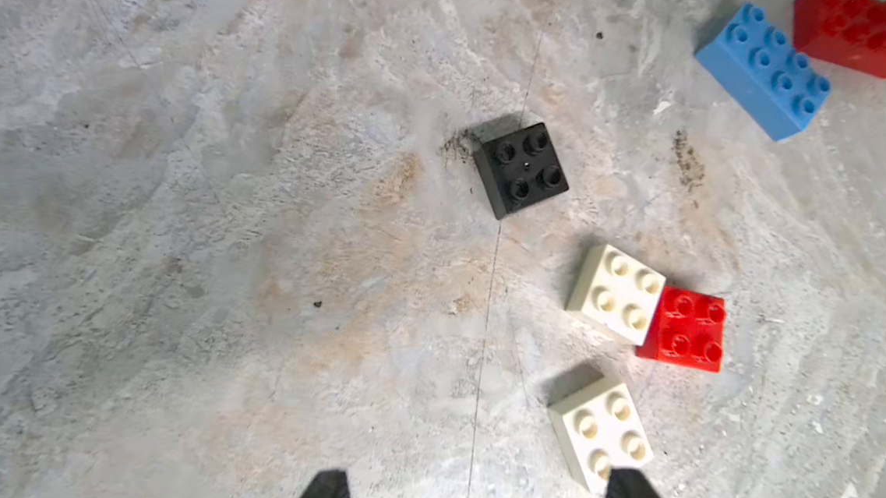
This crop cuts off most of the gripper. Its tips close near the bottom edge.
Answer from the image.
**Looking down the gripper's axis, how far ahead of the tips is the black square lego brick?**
I'd say 15.4 cm.

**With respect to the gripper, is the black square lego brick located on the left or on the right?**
It's right for the black square lego brick.

